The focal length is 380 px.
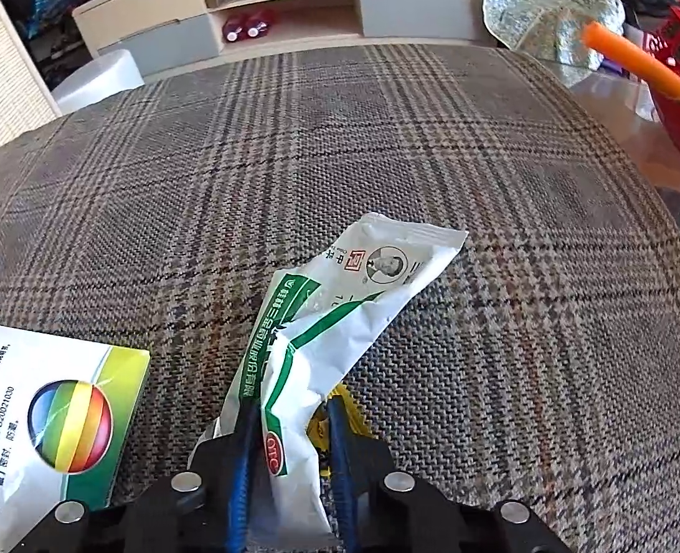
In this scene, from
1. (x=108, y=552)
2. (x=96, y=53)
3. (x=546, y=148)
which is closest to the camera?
(x=108, y=552)

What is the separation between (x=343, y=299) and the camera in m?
0.119

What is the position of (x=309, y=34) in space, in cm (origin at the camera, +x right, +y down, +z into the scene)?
(-7.6, -87.7, 118.6)

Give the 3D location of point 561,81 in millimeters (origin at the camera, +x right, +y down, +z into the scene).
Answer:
(208, -181, 275)

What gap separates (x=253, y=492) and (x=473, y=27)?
1.477 metres

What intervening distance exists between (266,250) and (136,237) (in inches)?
3.05

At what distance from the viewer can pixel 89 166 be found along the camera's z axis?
242 millimetres

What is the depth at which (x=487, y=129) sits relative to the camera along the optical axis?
0.222 meters

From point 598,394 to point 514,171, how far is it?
0.128 meters

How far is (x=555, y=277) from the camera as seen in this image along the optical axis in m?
0.154

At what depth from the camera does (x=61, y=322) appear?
6.18 inches

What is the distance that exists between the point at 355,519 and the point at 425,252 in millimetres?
85

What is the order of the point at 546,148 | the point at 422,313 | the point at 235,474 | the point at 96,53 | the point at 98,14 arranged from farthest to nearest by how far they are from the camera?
the point at 96,53, the point at 98,14, the point at 546,148, the point at 422,313, the point at 235,474

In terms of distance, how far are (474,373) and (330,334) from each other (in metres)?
0.059

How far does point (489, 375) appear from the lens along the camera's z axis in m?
0.130

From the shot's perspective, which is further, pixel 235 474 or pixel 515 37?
pixel 515 37

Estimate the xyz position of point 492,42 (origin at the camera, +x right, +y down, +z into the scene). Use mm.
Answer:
(584, -861, 1135)

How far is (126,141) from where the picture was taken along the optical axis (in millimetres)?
255

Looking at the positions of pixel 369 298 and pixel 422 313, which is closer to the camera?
pixel 369 298

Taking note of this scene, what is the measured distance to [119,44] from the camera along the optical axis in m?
1.056

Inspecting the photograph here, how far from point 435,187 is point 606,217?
0.331 ft

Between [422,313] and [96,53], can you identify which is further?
[96,53]

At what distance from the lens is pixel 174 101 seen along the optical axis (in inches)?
11.25
